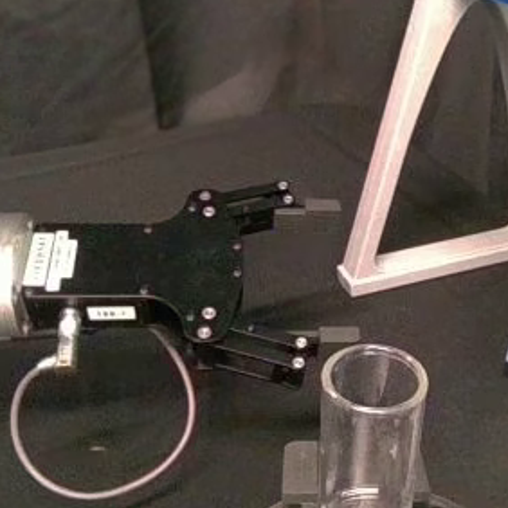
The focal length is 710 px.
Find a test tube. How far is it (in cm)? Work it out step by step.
Position in the image: (373, 382)
Endpoints: (320, 473), (413, 479)
Size in pixels = sqrt((413 - 320)^2 + (479 - 473)^2) = 93 px
Actual size ≈ 1.8 cm
Distance = focal length * actual size / size in pixels = 710 * 1.8 / 93 = 13.7 cm
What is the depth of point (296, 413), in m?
0.398
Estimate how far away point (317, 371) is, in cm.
42.4
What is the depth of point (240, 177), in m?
0.660
